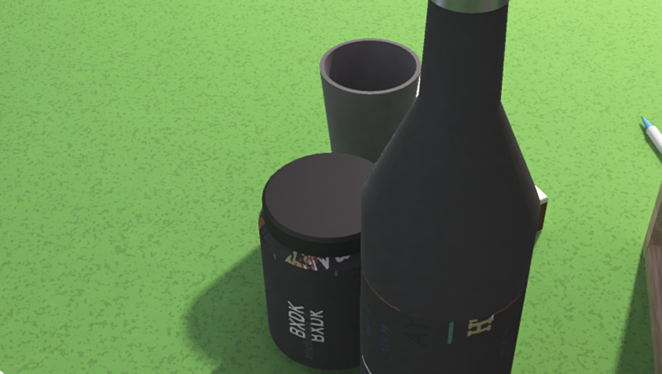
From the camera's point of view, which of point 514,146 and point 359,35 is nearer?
point 514,146

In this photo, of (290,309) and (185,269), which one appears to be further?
(185,269)

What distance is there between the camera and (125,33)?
0.843 m

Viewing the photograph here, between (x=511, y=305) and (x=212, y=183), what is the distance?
0.342 metres

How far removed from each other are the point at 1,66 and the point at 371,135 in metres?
0.398

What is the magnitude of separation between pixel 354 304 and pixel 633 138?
328 mm

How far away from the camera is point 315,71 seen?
31.01 inches

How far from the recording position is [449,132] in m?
0.333

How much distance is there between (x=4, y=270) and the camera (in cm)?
60.8

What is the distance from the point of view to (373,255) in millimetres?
373

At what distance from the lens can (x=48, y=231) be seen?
637mm

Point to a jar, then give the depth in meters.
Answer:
[314, 259], 0.476 meters

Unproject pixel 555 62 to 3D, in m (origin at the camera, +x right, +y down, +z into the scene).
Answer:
(0.201, -0.112, 0.790)

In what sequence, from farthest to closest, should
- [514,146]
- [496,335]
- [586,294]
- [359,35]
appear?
[359,35], [586,294], [496,335], [514,146]

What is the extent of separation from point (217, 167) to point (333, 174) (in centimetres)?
20.5

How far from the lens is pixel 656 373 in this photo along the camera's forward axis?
0.527 metres

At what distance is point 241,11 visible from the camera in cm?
87.1

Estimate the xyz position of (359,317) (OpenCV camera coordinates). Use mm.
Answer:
(16, 75, 504)
